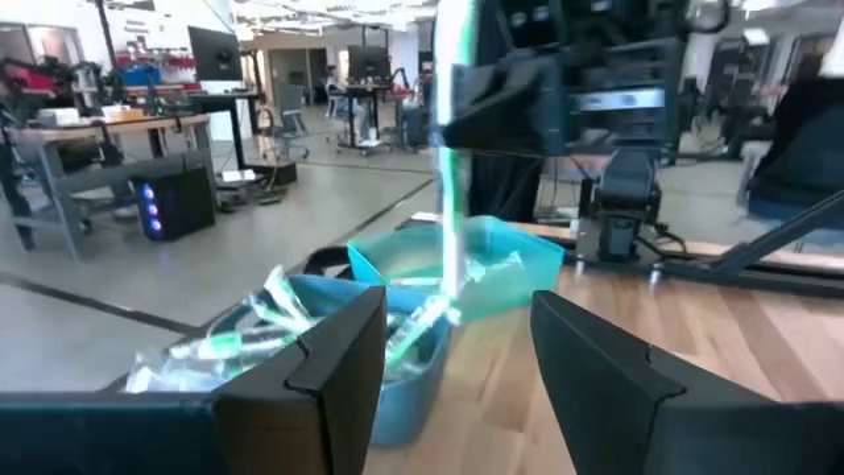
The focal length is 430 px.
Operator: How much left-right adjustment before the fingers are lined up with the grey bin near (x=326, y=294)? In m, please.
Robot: left 0.119 meters
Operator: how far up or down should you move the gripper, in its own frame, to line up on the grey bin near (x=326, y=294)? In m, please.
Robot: down 0.160 meters
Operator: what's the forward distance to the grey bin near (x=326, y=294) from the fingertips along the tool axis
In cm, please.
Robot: 32.4 centimeters
